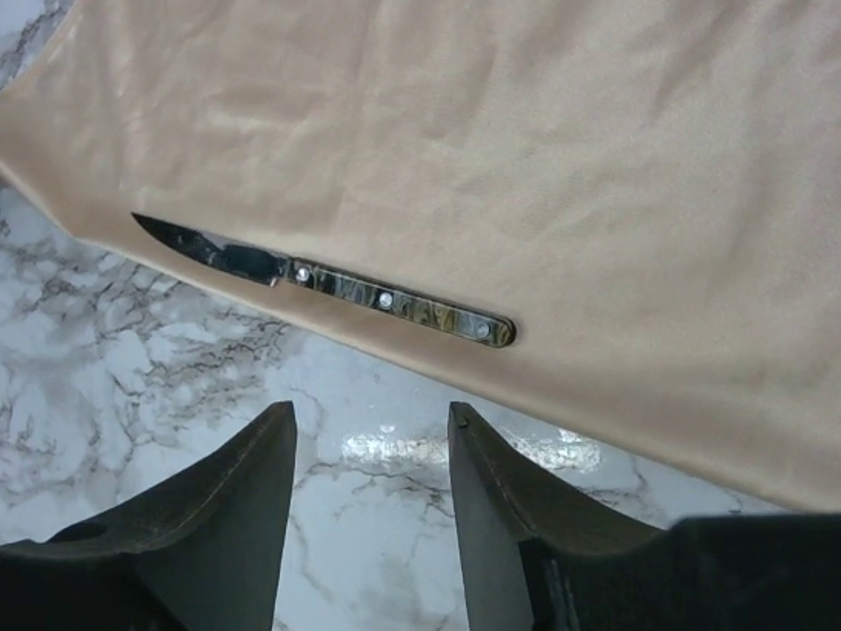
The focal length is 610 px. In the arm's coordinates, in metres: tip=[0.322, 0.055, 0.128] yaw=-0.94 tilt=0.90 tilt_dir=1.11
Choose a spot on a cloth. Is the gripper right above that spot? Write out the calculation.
Cloth: at (621, 157)
Going straight down, the gripper lands at: (519, 359)
Gap right in the picture: about 0.038 m
Gap up in the picture: about 0.076 m
Picture right, in the arm's axes = (cos(yaw), sin(yaw)) = (cos(-0.94), sin(-0.94)) = (0.590, -0.808)
Picture up, in the arm's axes = (-sin(yaw), cos(yaw)) = (0.808, 0.590)
Move = gap right * picture right + gap up * picture up = 0.038 * (0.590, -0.808) + 0.076 * (0.808, 0.590) = (0.084, 0.014) m
New position = tip + move = (0.322, 0.055) + (0.084, 0.014) = (0.406, 0.069) m
Distance to move = sqrt(0.084^2 + 0.014^2) = 0.085 m
Lined up (within 0.02 m)? 0.085 >= 0.02, so no
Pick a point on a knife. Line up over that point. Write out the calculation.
Knife: at (259, 265)
Going straight down, the gripper lands at: (519, 359)
Gap right in the picture: about -0.135 m
Gap up in the picture: about 0.040 m
Picture right, in the arm's axes = (cos(yaw), sin(yaw)) = (cos(-0.94), sin(-0.94)) = (0.590, -0.808)
Picture up, in the arm's axes = (-sin(yaw), cos(yaw)) = (0.808, 0.590)
Move = gap right * picture right + gap up * picture up = -0.135 * (0.590, -0.808) + 0.040 * (0.808, 0.590) = (-0.047, 0.133) m
New position = tip + move = (0.322, 0.055) + (-0.047, 0.133) = (0.275, 0.188) m
Distance to move = sqrt((-0.047)^2 + 0.133^2) = 0.141 m
Lined up already (within 0.02 m)? 0.141 >= 0.02, so no
